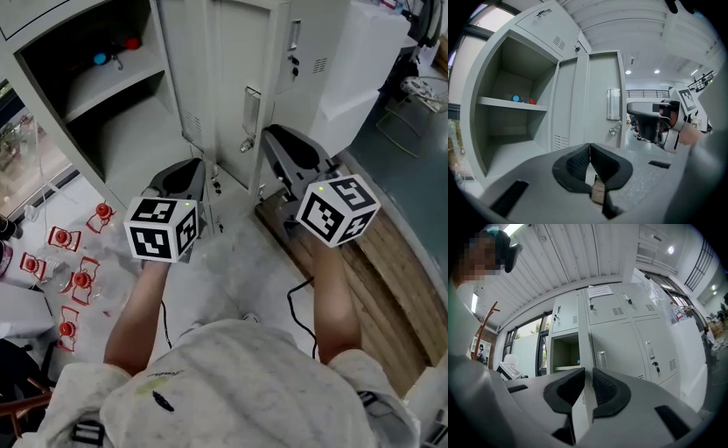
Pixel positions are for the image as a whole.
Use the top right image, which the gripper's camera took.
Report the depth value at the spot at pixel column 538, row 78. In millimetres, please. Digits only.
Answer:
380
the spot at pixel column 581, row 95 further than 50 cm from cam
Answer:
No.
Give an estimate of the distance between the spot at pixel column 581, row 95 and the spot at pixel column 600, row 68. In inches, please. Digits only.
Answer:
4.9
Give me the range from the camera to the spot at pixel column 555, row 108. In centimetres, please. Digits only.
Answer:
24.8
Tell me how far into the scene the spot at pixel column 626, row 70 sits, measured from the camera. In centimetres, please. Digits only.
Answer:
467.2
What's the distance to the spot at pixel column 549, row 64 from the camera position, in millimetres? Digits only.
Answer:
273
